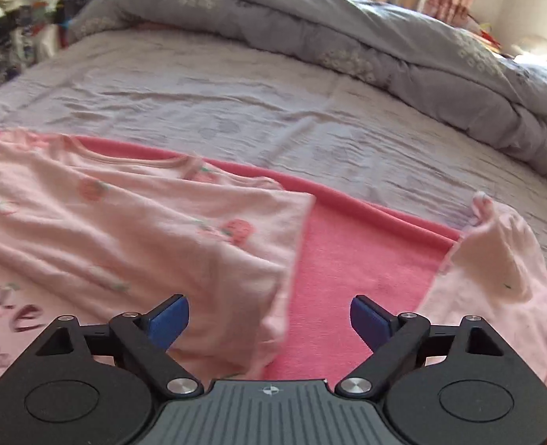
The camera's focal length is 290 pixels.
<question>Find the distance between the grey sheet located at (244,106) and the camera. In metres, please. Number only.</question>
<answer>0.433</answer>
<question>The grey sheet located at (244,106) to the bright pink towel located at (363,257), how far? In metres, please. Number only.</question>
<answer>0.294</answer>
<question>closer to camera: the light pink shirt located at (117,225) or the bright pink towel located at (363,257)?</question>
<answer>light pink shirt</answer>
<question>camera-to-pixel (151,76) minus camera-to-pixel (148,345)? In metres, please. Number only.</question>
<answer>0.401</answer>
